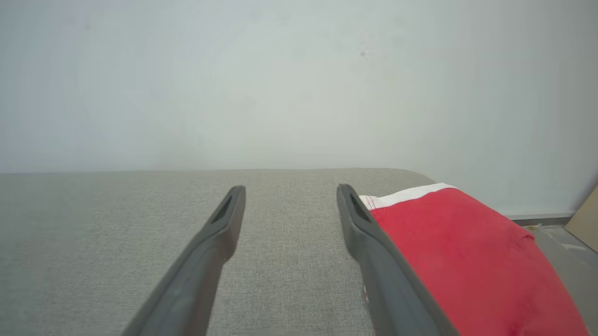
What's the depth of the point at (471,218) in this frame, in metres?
0.209 metres
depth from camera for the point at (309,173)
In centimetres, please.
42.0 centimetres
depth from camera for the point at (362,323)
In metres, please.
0.198 metres
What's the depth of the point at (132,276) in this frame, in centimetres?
22.1 centimetres
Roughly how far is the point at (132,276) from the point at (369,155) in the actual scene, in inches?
22.2 inches
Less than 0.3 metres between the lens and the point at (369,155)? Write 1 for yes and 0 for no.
0
